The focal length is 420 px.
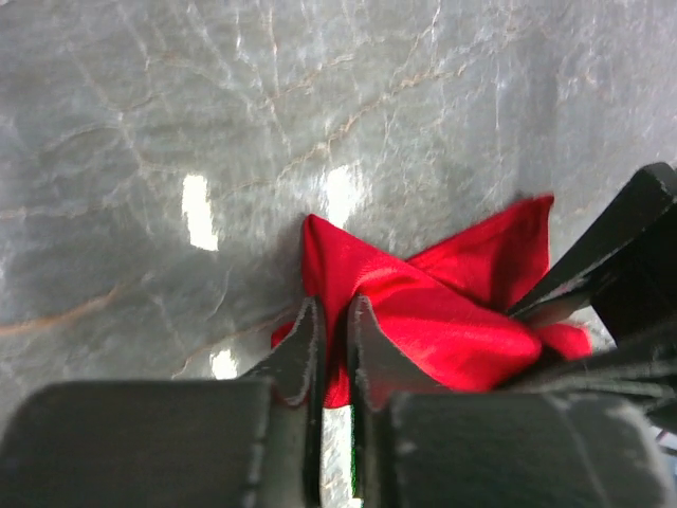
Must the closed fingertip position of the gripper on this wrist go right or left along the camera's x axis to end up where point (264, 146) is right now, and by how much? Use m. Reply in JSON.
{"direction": "left", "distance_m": 0.025}

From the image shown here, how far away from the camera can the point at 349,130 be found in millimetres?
160

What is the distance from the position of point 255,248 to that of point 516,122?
164 millimetres

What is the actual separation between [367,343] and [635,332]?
186 mm

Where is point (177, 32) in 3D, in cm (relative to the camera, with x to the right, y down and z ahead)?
(-4.8, -6.4, 11.7)

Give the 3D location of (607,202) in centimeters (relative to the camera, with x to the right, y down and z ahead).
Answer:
(20.3, -4.1, 31.7)

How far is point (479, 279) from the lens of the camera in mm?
223

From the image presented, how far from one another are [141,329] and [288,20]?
0.110 m

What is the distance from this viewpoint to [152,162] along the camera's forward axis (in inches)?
4.72

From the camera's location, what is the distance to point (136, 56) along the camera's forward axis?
113 millimetres

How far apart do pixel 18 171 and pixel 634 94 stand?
379 mm

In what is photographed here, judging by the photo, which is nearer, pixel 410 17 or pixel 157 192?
pixel 157 192

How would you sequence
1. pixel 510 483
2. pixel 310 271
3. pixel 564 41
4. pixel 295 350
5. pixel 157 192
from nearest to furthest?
pixel 510 483, pixel 295 350, pixel 157 192, pixel 310 271, pixel 564 41

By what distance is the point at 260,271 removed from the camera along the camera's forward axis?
14.8cm

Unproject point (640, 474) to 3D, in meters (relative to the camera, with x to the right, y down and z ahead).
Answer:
(0.022, 0.016, 0.030)

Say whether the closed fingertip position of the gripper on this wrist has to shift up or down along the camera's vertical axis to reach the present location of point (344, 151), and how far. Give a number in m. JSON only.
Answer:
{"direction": "up", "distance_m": 0.059}

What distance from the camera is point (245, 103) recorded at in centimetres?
13.3

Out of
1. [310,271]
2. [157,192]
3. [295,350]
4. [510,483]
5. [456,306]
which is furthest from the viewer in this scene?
[456,306]

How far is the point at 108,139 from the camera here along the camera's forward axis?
0.368 feet

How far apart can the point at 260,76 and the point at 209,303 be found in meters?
0.076

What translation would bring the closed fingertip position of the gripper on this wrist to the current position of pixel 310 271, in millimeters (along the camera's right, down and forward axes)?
(-11, -13, 4)

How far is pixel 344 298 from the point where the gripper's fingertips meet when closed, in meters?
0.007

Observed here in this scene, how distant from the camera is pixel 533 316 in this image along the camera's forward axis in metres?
0.215

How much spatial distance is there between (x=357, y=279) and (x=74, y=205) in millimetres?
92

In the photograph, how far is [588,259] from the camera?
7.57 inches

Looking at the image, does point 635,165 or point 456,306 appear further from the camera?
point 635,165

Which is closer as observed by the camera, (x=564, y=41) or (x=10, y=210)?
(x=10, y=210)
